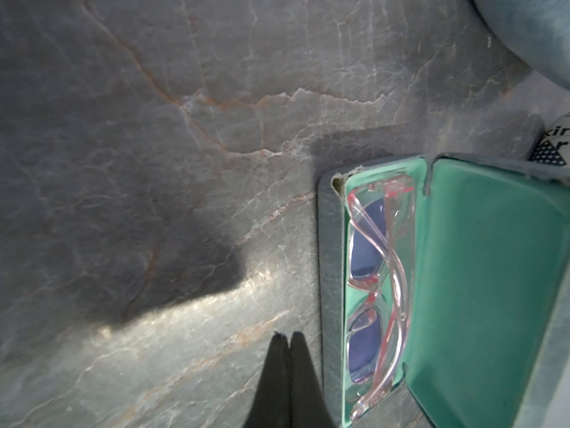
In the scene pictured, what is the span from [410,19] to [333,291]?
0.133 m

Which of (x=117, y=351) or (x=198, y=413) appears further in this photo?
(x=198, y=413)

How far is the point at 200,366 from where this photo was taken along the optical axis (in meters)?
0.112

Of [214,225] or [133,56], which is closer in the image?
[133,56]

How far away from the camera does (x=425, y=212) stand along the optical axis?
0.140 metres

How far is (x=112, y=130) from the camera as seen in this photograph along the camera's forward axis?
73 mm

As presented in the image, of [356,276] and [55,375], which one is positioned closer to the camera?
[55,375]

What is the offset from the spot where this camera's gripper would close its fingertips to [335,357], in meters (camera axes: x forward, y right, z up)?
(0.044, 0.031, -0.028)

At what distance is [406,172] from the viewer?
0.417ft

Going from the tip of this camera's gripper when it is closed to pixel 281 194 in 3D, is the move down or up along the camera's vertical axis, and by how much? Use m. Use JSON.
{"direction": "up", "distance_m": 0.058}

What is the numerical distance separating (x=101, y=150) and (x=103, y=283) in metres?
0.043

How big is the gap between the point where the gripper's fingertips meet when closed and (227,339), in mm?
33

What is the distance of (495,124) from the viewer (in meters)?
0.184

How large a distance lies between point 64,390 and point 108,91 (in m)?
0.099

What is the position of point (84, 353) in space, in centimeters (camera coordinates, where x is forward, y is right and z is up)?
(8.6, -7.3, -4.7)

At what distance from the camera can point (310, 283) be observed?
13.3 cm

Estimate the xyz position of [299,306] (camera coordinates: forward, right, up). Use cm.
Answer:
(13.4, 0.8, -4.8)

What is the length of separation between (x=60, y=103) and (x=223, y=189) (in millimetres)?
53

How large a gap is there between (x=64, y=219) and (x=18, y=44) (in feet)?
0.145

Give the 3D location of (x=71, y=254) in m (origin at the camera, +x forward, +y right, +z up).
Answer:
(0.076, -0.069, -0.012)

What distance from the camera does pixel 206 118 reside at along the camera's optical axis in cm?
8.5

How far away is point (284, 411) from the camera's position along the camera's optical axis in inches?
2.51

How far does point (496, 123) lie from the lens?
0.185 m

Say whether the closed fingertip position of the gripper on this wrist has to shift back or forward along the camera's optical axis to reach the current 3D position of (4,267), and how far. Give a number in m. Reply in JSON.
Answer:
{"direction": "back", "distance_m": 0.027}

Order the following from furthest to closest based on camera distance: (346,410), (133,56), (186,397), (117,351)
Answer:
1. (346,410)
2. (186,397)
3. (117,351)
4. (133,56)

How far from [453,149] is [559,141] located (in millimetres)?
137

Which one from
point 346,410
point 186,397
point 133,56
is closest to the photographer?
point 133,56
